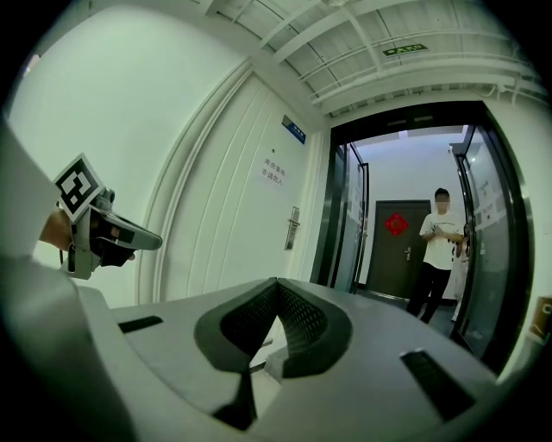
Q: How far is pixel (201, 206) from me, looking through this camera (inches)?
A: 21 inches from the camera.
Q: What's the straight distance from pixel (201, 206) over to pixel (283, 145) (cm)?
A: It comes to 67 centimetres.
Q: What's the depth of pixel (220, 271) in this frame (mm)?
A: Approximately 574 millimetres.
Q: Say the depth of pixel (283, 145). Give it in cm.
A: About 84 centimetres.
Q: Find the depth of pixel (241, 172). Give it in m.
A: The depth is 0.65 metres.
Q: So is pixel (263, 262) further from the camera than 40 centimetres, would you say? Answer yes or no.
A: yes
